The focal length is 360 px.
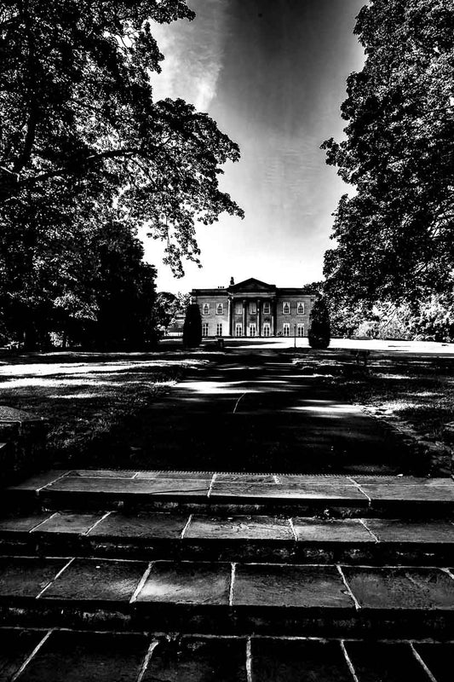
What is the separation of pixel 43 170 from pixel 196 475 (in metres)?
11.8

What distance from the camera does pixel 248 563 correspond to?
106 inches

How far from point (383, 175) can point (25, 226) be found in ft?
39.6

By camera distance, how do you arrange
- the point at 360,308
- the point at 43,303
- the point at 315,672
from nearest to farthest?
the point at 315,672
the point at 360,308
the point at 43,303

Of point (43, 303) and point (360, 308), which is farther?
point (43, 303)

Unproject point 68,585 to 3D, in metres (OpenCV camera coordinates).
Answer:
(-1.07, 1.64, 2.42)

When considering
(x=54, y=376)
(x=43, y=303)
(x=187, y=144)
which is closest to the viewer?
(x=187, y=144)

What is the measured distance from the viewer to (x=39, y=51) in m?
8.16

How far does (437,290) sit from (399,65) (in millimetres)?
8467

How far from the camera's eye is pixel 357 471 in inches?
168

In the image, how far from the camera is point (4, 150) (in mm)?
10367

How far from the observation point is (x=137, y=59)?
10312mm

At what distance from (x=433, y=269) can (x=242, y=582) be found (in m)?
15.9

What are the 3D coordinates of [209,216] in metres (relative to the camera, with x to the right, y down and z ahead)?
(-0.62, -4.29, 12.45)

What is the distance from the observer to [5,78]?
27.8 feet

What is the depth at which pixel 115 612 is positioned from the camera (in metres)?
2.23

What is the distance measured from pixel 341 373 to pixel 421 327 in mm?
32992

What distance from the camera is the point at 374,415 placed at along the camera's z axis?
743cm

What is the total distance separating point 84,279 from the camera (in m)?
15.4

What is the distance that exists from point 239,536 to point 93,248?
12696 mm

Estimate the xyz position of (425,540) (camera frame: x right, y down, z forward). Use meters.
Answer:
(1.51, 1.52, 2.74)

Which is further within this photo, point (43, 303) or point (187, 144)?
point (43, 303)

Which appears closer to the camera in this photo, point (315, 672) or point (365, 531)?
point (315, 672)
